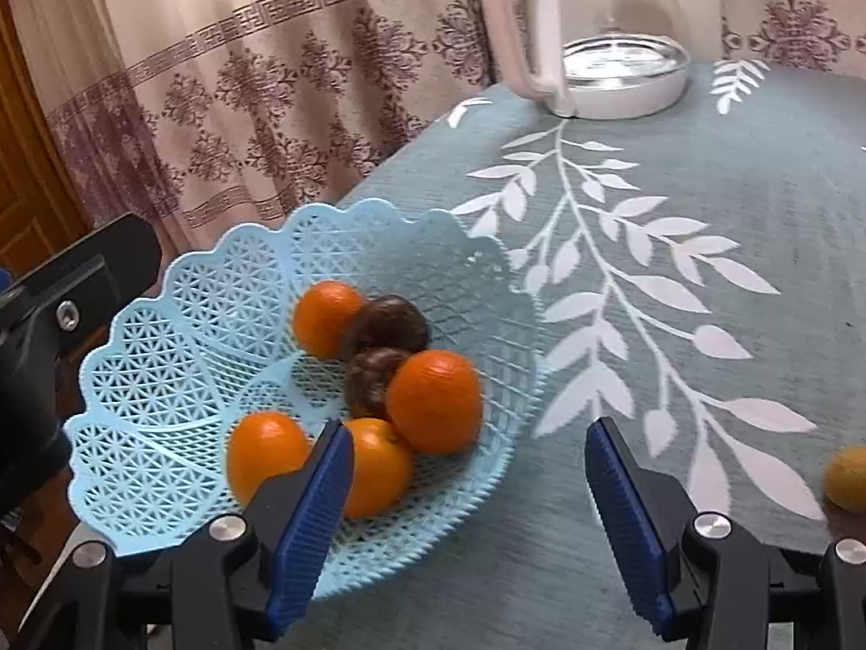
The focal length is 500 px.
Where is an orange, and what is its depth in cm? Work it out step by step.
Position in the image: (435, 401)
Endpoints: (433, 349), (433, 454)
Size in the image = 454 − 349 = 105 px
Real size ≈ 3.8 cm
Distance from the camera = focal length × real size ÷ size in the image = 500 × 3.8 ÷ 105 = 18.1 cm
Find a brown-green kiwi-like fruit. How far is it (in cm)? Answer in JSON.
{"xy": [860, 474], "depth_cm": 13.0}
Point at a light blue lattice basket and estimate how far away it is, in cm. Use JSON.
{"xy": [205, 353], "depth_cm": 24.8}
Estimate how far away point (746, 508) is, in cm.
15.5
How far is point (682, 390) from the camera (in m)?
0.201
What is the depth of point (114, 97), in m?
1.020
